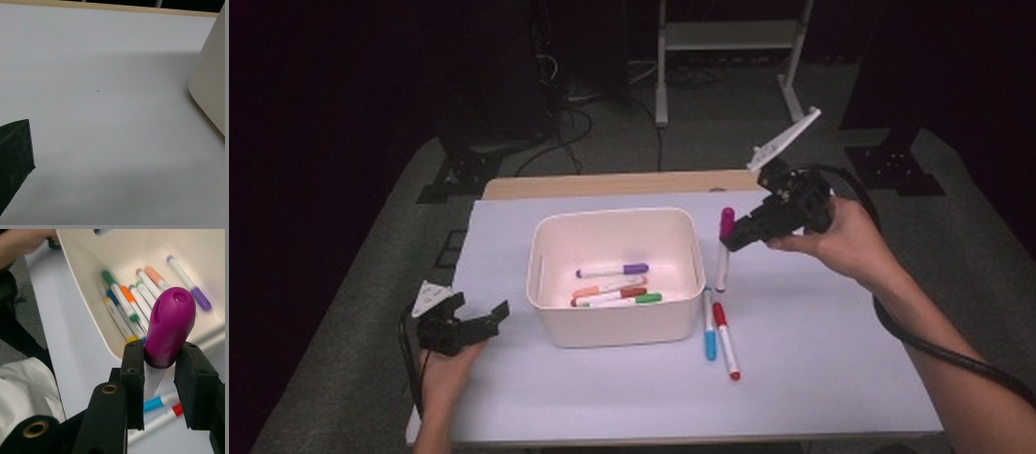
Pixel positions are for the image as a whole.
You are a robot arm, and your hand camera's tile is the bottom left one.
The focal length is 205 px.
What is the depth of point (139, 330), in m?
0.345
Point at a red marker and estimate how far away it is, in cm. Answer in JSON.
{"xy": [161, 419], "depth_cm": 29.5}
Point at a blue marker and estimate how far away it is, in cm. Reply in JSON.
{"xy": [157, 402], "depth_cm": 30.4}
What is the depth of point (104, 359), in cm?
35.9
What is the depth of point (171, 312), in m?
0.074
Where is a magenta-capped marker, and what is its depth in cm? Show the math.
Position in the image: (169, 328)
Opposite edges: (149, 323), (190, 332)
Size in the image = sqrt((190 - 149)^2 + (332 - 323)^2) = 42 px
Actual size ≈ 1.7 cm
Depth = focal length * actual size / size in the image = 205 * 1.7 / 42 = 8.3 cm
